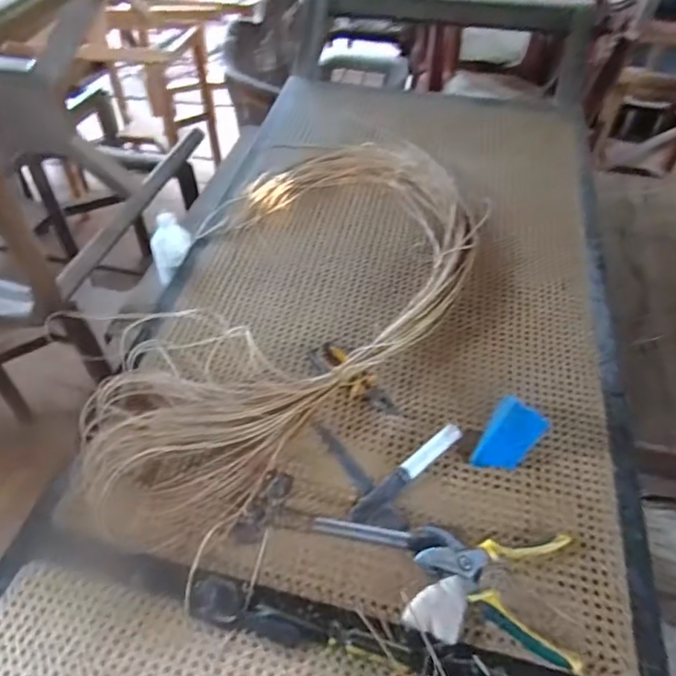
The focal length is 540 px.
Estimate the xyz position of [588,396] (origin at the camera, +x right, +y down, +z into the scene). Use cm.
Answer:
(35.1, 8.1, 78.6)

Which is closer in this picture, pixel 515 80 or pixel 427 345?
pixel 427 345

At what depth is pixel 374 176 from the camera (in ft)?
3.618

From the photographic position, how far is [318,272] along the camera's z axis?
3.133 ft

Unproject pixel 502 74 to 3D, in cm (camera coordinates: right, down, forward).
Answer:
(57.8, -93.2, 191.3)

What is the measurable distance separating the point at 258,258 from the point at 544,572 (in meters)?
0.649

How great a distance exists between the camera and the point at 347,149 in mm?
1150

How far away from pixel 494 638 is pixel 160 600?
1.214 ft

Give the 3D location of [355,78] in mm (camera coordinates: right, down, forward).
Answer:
(76, -1163, 2383)

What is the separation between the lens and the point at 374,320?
0.878 m

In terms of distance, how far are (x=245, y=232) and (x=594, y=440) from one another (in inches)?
26.34

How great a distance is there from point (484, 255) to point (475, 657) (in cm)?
60.7

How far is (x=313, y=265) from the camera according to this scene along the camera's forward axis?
0.966 metres

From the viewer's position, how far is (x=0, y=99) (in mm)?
1041

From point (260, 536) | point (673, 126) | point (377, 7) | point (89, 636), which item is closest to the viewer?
point (89, 636)

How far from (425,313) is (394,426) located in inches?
7.66

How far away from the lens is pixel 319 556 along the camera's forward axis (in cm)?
64.9

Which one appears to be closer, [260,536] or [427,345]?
[260,536]

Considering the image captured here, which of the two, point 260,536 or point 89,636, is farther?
point 260,536

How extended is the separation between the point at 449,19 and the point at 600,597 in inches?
65.12

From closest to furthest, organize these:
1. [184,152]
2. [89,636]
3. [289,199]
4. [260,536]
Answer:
[89,636]
[260,536]
[289,199]
[184,152]

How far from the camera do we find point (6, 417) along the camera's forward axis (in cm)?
155.9

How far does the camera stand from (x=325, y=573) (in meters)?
0.638
